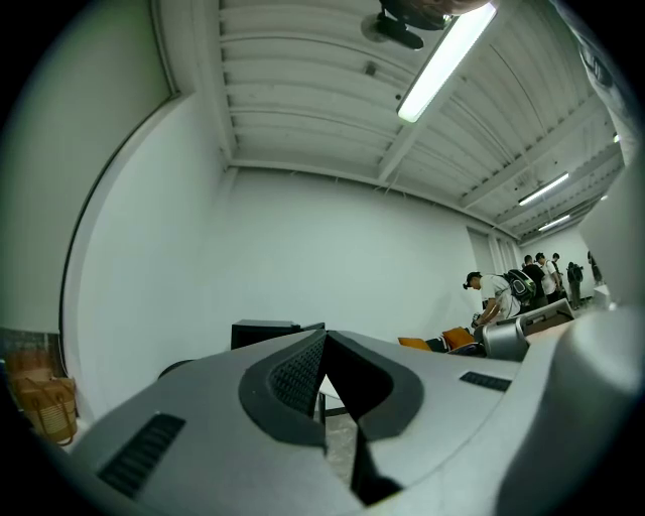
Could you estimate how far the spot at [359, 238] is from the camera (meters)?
Around 1.72 meters
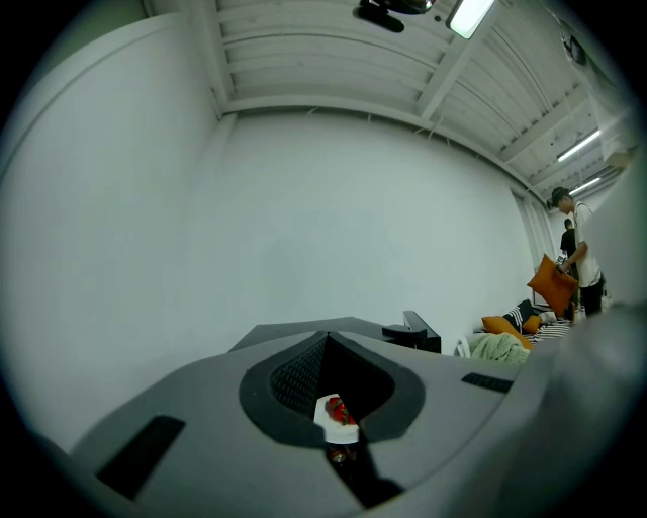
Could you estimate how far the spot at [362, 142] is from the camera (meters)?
Around 1.10 meters
